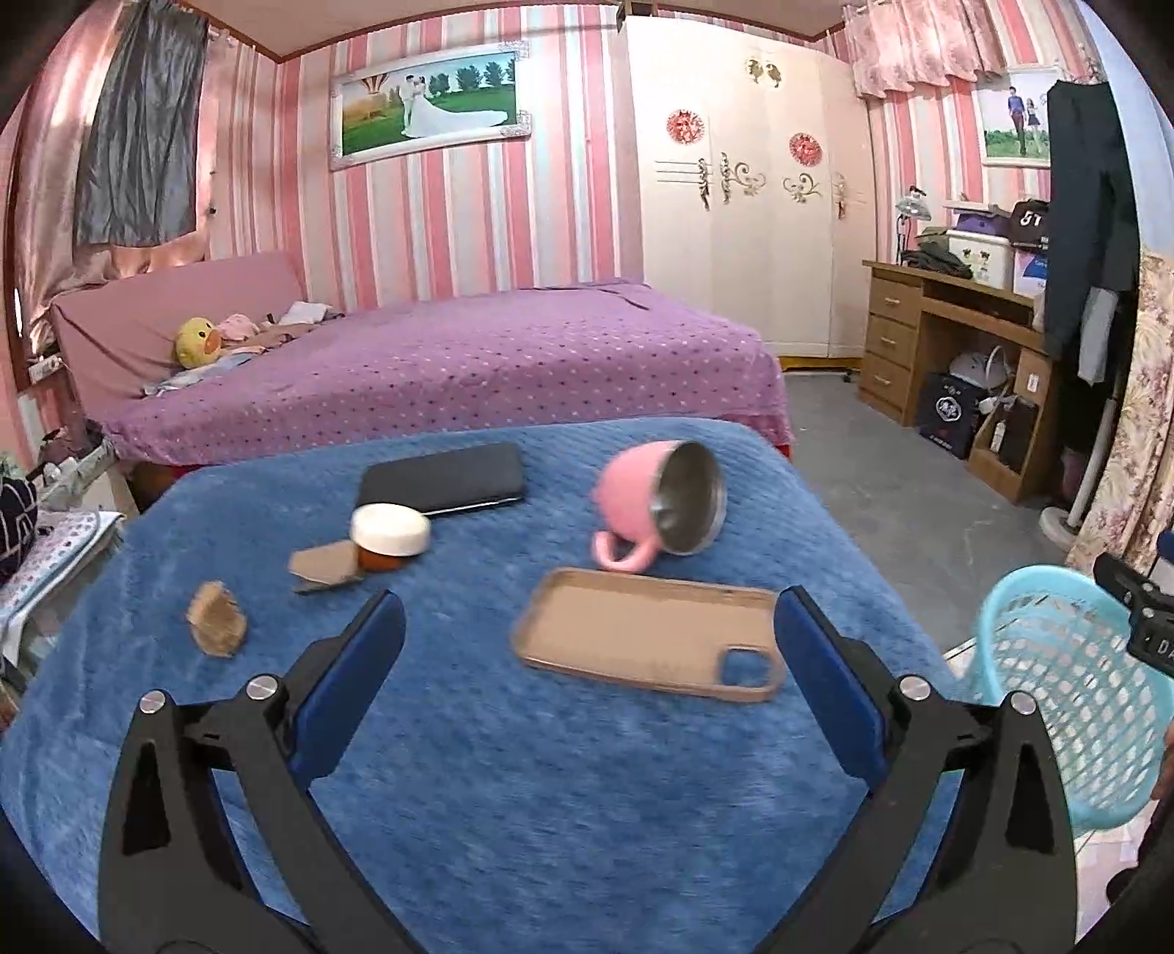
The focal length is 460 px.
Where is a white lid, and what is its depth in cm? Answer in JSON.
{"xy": [381, 528], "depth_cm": 30.7}
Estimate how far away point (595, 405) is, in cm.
101.9
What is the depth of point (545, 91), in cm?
214.9
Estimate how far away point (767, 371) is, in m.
1.018
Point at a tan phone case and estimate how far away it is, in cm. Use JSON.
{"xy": [617, 627], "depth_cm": 25.2}
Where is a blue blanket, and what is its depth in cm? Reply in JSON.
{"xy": [519, 809], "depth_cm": 15.5}
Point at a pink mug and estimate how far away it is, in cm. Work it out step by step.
Location: (670, 494)
Opposite edges: (597, 507), (726, 507)
Apparent size = 726 - 597 = 129 px
Actual size ≈ 9.4 cm
Depth = focal length × actual size / apparent size = 460 × 9.4 / 129 = 33.5 cm
